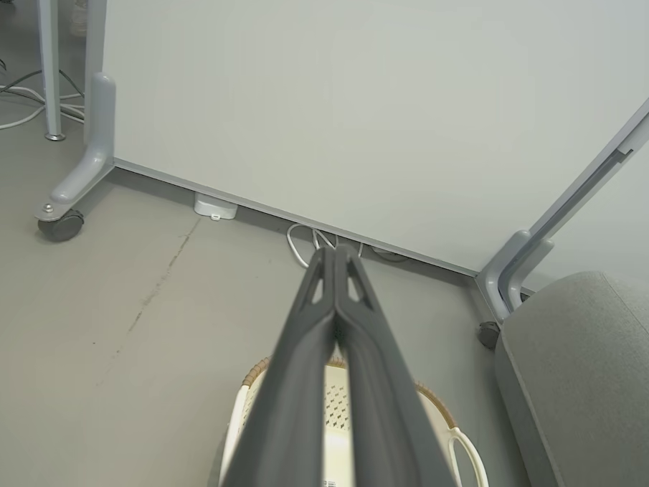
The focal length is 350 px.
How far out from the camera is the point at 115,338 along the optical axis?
54.8 centimetres

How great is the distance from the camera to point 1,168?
706 millimetres

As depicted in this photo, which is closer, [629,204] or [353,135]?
[353,135]

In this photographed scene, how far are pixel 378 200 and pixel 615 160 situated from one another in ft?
1.707

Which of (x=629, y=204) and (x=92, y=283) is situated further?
(x=629, y=204)

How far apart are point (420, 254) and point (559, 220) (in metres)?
0.342

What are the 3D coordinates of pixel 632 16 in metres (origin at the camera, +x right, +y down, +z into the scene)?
(0.522, -0.387, 0.529)

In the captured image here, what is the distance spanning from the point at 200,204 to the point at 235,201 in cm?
8.5

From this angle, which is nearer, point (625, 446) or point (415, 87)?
point (625, 446)

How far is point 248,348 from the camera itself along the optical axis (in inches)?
24.28

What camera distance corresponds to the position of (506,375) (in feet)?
2.185

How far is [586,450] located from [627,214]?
60.1cm

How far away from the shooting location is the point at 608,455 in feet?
1.417

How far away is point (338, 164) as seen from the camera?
727 mm

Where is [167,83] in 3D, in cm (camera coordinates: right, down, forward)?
(-28.2, -28.9, 63.3)

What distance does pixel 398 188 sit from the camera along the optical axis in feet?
2.502

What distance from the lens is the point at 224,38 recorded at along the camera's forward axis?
0.582 metres

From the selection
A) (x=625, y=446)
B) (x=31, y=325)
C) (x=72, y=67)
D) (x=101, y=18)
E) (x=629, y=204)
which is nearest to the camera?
(x=625, y=446)

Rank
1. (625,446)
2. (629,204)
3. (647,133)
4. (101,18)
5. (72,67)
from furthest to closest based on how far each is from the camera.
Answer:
(72,67), (629,204), (647,133), (101,18), (625,446)

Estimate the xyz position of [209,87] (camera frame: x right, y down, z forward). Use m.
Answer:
(-0.208, -0.283, 0.635)

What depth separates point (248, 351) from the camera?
0.613 meters

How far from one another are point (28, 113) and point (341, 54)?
0.802 metres

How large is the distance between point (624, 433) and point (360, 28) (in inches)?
27.73
